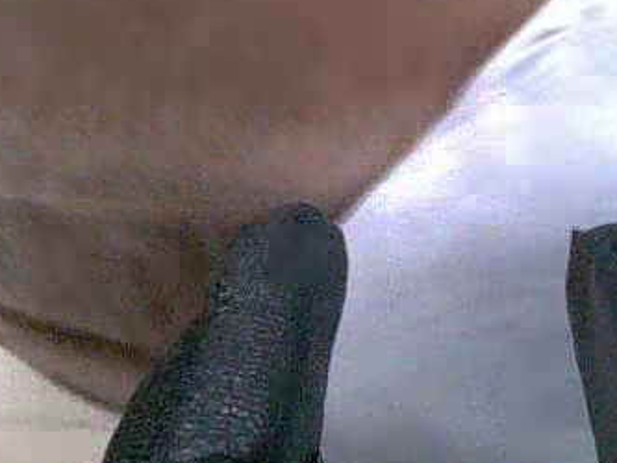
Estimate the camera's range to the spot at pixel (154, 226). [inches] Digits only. 15.4
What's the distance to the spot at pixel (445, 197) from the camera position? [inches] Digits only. 8.4
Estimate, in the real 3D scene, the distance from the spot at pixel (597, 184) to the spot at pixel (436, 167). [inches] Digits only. 1.8
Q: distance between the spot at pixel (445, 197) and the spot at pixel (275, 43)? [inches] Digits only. 7.7
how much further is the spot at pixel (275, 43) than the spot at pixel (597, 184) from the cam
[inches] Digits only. 6.8
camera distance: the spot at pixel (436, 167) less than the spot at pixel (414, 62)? Yes.
